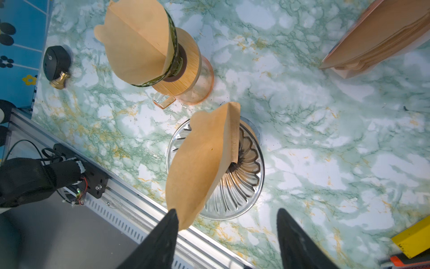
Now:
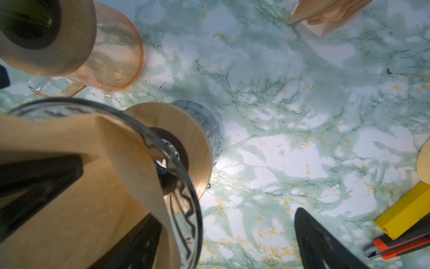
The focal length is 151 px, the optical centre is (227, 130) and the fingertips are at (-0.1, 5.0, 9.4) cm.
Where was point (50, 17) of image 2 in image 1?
[180, 66]
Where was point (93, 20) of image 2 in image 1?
[200, 68]
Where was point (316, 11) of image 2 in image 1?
[341, 62]
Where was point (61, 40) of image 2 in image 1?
[183, 78]
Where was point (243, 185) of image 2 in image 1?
[273, 184]
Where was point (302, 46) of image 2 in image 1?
[329, 84]
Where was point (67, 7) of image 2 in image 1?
[190, 62]
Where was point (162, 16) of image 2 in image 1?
[229, 58]
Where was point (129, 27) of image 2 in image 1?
[207, 65]
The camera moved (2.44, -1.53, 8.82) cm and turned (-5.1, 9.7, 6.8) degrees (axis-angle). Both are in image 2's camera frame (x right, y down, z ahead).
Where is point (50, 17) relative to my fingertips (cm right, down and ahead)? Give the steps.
Match in image 1: (180, 66)
Lens distortion: small
Corrected for the turn = (180, 66) rotated by (5.1, -9.7, -6.8) degrees = (138, 52)
Shift in x = 138 - 50 = 88 px
Pixels from centre = 138 - 227 = -89 px
Depth = (focal length · move right - pixels from centre · move ahead) / shift = (151 · 2.44 - (-89) · 8.82) / 88 = (368.44 - (-784.98)) / 88 = 1153.42 / 88 = 13.1 cm
Right of the camera ≈ -15.5 cm
Down from the camera ≈ -9.2 cm
Offset = (right, down, depth) - fingertips = (-15.5, -9.2, 13.1) - (-0.1, 5.0, 9.4) = (-15.4, -14.2, 3.7) cm
If I closed now, would that point be between the fingertips? no
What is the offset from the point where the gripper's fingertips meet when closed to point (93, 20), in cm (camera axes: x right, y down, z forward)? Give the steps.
Match in image 1: (200, 68)
Lens distortion: small
Corrected for the turn = (200, 68) rotated by (5.1, -9.7, -6.8) degrees = (162, 54)
Shift in x = 162 - 93 = 69 px
Pixels from centre = 162 - 227 = -65 px
Depth = (focal length · move right - pixels from centre · move ahead) / shift = (151 · 2.44 - (-65) · 8.82) / 69 = (368.44 - (-573.3)) / 69 = 941.74 / 69 = 13.6 cm
Right of the camera ≈ -12.2 cm
Down from the camera ≈ -9.4 cm
Offset = (right, down, depth) - fingertips = (-12.2, -9.4, 13.6) - (-0.1, 5.0, 9.4) = (-12.1, -14.4, 4.2) cm
If I closed now, would that point be between the fingertips? no
